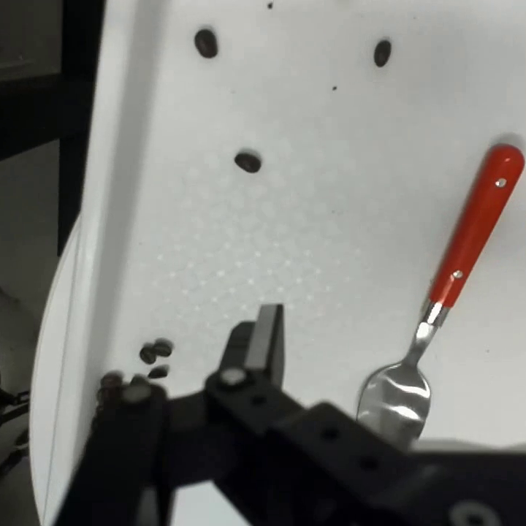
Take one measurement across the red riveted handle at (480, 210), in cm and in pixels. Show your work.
Physical size ~ 9.0 cm
Endpoints: (435, 303), (513, 146)
Apparent size = sqrt((513 - 435)**2 + (303 - 146)**2) = 175 px
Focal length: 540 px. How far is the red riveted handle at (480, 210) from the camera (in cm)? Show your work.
Depth = focal length * physical size / apparent size = 540 * 9.0 / 175 = 27.8 cm
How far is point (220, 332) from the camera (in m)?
0.298
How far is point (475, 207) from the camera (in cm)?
26.8
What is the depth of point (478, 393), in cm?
31.9
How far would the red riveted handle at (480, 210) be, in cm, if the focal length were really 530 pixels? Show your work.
Depth = focal length * physical size / apparent size = 530 * 9.0 / 175 = 27.3 cm
